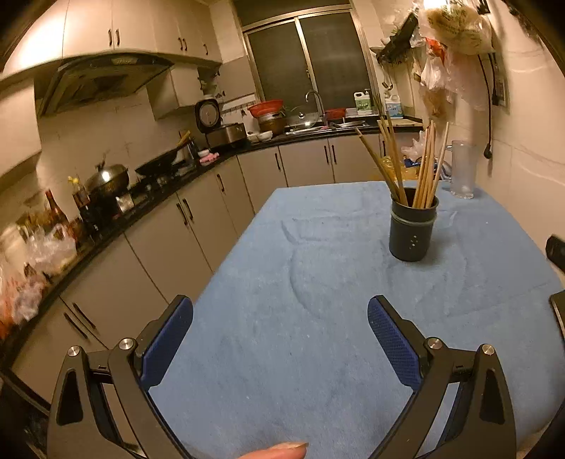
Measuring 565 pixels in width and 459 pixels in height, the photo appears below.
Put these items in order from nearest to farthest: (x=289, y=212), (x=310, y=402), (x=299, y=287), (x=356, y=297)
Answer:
(x=310, y=402)
(x=356, y=297)
(x=299, y=287)
(x=289, y=212)

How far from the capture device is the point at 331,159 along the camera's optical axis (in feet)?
4.761

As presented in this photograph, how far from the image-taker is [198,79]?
4.589 ft

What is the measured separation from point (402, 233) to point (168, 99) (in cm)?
171.8

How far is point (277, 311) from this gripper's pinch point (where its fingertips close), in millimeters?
178

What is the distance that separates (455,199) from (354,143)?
106.1cm

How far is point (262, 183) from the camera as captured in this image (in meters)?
1.693

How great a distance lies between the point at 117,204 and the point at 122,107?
890mm

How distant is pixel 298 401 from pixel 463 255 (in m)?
0.343

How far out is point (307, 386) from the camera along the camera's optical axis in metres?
0.190

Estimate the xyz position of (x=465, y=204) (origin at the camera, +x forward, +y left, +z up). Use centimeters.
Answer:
(40.1, -46.9, 8.1)

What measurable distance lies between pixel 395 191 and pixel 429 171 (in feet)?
0.262

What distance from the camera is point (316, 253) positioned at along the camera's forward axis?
1.267 feet

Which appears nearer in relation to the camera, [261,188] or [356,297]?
[356,297]

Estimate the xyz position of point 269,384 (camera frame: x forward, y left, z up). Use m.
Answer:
(0.201, 0.013, -0.164)

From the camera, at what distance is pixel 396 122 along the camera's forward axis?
4.142ft

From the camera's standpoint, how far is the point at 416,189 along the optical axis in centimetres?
31.3

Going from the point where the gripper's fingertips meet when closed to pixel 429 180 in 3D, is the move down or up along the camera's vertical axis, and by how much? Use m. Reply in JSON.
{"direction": "up", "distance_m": 0.127}

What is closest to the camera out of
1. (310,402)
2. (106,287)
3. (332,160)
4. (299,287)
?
(310,402)

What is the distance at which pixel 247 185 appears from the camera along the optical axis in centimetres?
173.1

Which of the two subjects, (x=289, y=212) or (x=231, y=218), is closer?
(x=289, y=212)

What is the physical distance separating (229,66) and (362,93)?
1.289 meters

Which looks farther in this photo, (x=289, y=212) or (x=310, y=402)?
(x=289, y=212)

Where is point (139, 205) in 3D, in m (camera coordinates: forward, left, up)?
(0.823, 0.633, 0.137)

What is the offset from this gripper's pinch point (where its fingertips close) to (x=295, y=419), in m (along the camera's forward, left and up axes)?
(0.029, -0.014, -0.148)

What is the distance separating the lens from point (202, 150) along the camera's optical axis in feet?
5.913

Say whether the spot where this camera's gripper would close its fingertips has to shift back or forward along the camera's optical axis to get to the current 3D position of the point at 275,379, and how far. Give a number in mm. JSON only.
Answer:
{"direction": "forward", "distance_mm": 75}
